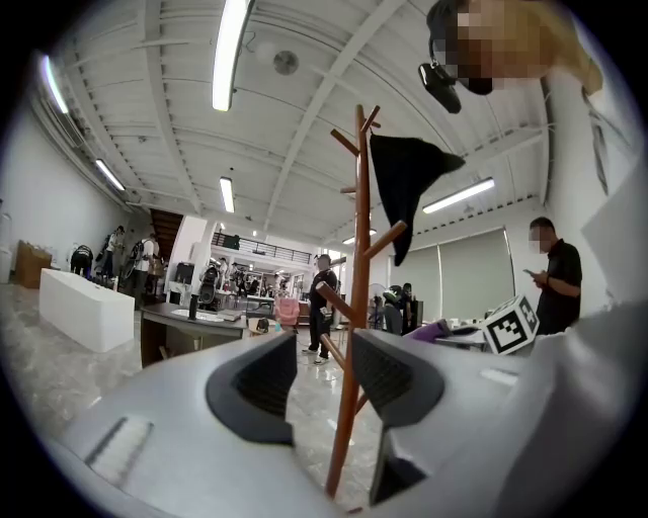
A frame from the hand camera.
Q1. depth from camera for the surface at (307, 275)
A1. Approximately 4.49 metres.

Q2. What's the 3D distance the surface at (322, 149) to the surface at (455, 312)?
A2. Approximately 4.42 metres.

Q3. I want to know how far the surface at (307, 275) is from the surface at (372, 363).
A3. Approximately 4.47 metres.

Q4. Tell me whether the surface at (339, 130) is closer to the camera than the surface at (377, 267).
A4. Yes.

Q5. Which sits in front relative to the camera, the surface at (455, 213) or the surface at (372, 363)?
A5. The surface at (372, 363).

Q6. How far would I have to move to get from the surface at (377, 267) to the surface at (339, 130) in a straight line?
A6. Approximately 3.96 metres.

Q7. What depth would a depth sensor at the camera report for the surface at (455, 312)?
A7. Approximately 3.00 metres.

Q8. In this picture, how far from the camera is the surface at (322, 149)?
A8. Approximately 1.73 metres.

